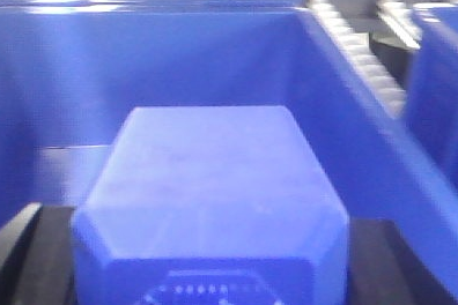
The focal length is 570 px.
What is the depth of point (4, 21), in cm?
56.0
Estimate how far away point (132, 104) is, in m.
0.62
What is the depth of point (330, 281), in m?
0.09
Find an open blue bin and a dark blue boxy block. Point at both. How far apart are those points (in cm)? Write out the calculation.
Open blue bin: pixel (13, 109), depth ≈ 59.3 cm
Dark blue boxy block: pixel (212, 225), depth ≈ 8.4 cm
Difference across the image ≈ 19.4 cm
Depth difference = 59.3 - 8.4 = 50.9 cm
Straight-line distance = sqrt(difference across the image^2 + depth difference^2) = sqrt(19.4^2 + 50.9^2) = 54.5 cm
